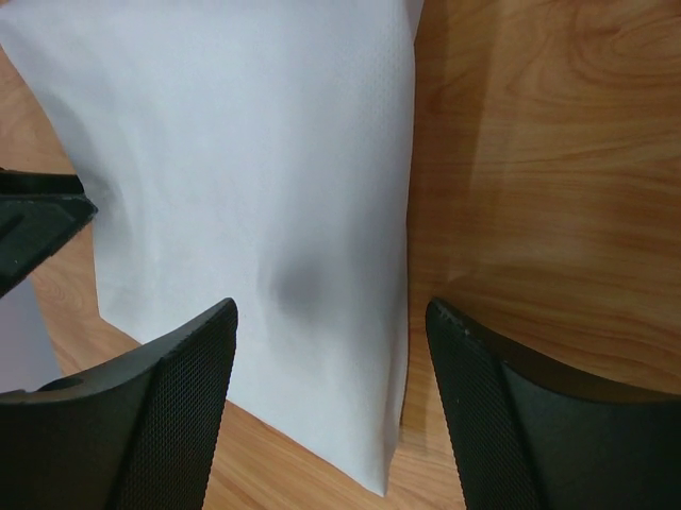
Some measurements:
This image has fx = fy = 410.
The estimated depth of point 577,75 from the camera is 0.102 meters.
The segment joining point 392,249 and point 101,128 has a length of 0.186 meters.
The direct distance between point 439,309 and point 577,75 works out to 0.076 meters.
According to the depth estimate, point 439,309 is 0.134 meters from the camera.
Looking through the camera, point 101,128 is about 0.226 meters away.
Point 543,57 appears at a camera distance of 0.105 meters.
